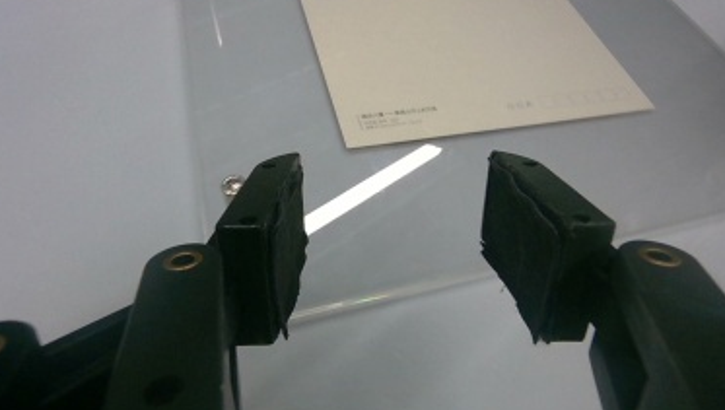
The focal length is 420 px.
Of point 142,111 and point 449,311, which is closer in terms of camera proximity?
point 449,311

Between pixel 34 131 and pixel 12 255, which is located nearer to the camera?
pixel 12 255

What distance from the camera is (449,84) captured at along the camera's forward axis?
23.3cm

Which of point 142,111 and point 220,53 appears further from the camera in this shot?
point 220,53

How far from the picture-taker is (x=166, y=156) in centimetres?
18.4

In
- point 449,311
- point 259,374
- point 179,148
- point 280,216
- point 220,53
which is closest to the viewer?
point 280,216

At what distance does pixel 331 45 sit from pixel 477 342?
17.3 cm

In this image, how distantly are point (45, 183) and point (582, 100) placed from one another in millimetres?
268

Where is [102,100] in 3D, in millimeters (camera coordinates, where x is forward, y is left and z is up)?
(196, 121, 49)

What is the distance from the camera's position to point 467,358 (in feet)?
0.51

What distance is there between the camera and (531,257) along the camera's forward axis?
0.277ft

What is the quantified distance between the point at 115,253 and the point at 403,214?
0.11 metres

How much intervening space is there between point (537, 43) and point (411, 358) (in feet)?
0.70

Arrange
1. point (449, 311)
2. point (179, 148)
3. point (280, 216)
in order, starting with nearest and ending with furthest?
point (280, 216), point (449, 311), point (179, 148)

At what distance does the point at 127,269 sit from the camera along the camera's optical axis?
0.510ft

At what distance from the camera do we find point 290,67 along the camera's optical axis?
0.23 metres

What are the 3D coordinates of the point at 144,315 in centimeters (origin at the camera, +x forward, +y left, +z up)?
(6.1, 3.2, -1.6)

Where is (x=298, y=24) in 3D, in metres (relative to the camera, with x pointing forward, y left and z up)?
(0.244, 0.037, 0.105)

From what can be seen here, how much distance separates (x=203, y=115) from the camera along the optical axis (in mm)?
199

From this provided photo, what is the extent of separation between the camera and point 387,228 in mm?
179

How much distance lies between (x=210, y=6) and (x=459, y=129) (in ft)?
0.52

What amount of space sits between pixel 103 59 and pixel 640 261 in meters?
0.24

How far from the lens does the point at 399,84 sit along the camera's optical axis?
228 mm
